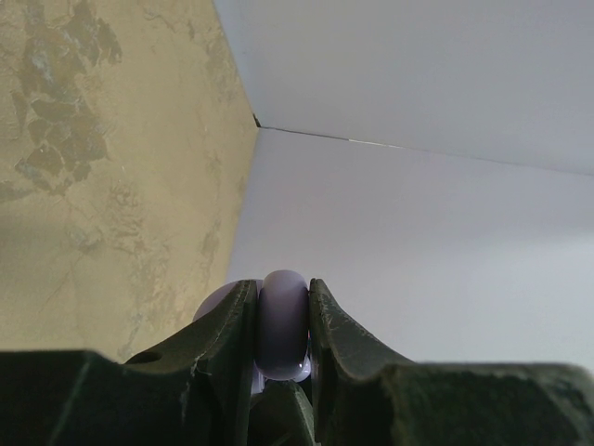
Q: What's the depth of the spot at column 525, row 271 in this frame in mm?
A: 795 millimetres
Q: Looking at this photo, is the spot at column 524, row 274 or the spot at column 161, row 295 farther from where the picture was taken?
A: The spot at column 524, row 274
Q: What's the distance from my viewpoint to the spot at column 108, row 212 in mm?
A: 335 millimetres
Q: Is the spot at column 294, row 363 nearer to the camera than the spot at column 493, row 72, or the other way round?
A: The spot at column 294, row 363
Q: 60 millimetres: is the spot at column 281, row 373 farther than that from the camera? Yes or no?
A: Yes
